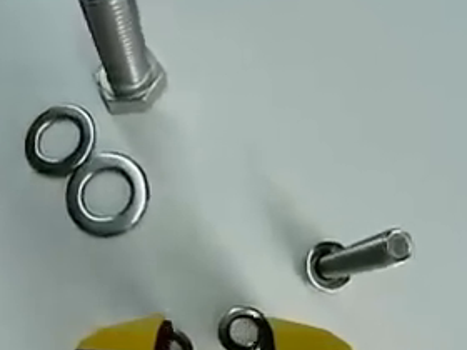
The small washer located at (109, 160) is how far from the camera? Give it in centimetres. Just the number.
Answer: 14.9
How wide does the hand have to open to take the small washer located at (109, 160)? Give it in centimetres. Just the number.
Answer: 3.5
